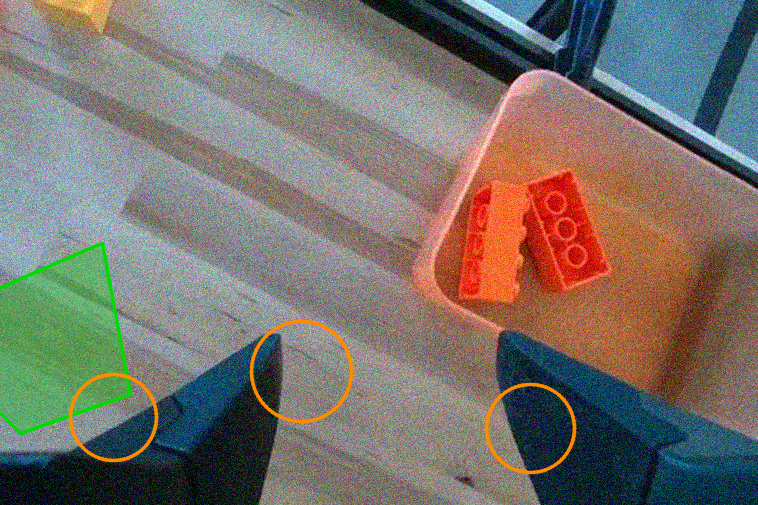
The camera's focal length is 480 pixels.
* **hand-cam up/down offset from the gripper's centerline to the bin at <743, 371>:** 3.5 in down
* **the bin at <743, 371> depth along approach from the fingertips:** 5.0 in
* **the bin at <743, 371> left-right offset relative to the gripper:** 8.0 in to the right
